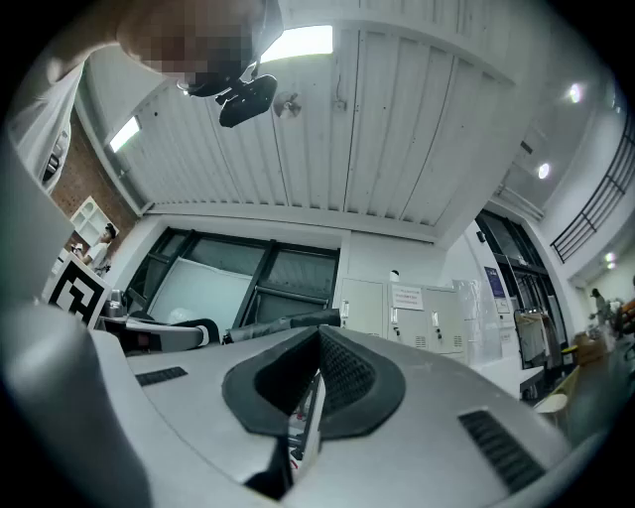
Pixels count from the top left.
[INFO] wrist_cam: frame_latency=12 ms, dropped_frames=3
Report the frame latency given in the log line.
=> 12 ms
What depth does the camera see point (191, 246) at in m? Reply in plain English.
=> Seen from the camera, point (191, 246) lies at a depth of 2.23 meters.
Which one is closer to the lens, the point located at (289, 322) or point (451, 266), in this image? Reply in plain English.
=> Between the point located at (289, 322) and point (451, 266), the one more in the foreground is the point located at (289, 322).
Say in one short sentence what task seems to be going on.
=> No clear task is visible; the gripper seems to be pointed across a room while a person is close to the camera.
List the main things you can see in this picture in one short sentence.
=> I can see a gripper with dark pads, white lockers, large windows, a black-and-white marker, a railing and ceiling lights.
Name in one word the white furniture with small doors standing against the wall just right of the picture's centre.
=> Lockers
